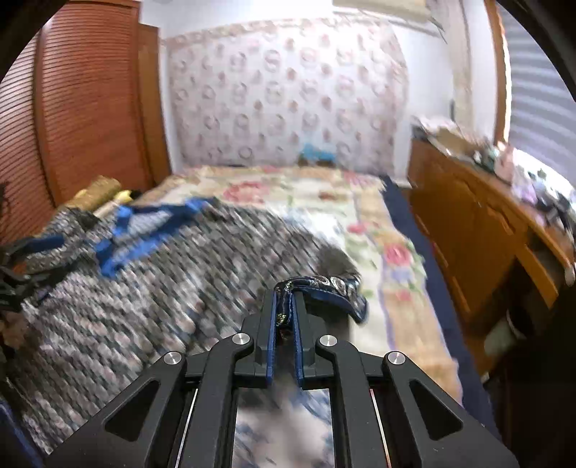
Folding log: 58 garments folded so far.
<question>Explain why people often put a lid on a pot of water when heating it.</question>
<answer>A lid traps heat and steam, so the water boils faster and uses less energy.</answer>
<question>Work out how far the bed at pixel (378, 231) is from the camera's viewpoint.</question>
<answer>0.81 m.</answer>
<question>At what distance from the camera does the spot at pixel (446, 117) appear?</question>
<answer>1.42 m.</answer>
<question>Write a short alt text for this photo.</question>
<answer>A black gripper reaches over a bed with floral and dark patterned covers in a bedroom with wooden furniture.</answer>
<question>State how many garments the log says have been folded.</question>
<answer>The log says 58 garments have been folded.</answer>
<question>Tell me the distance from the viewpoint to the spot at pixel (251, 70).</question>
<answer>1.55 m.</answer>
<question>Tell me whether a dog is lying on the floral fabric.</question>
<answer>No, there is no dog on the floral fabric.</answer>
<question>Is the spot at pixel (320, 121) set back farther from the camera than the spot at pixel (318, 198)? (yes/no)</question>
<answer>Yes.</answer>
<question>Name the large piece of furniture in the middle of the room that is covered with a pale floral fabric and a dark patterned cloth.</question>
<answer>It is a bed.</answer>
